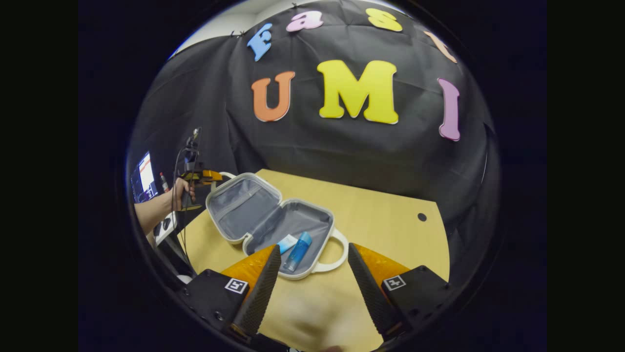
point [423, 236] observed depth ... 0.47 m
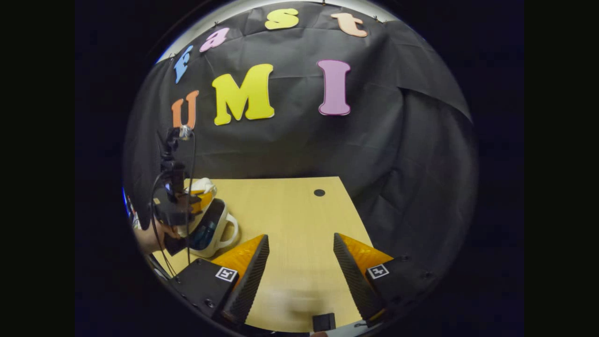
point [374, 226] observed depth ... 1.08 m
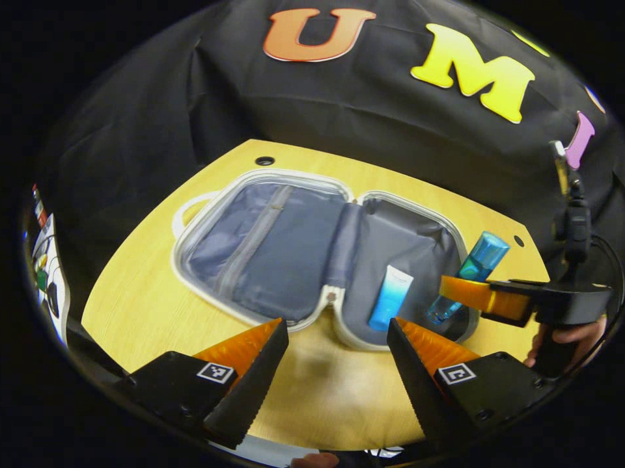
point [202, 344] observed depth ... 0.20 m
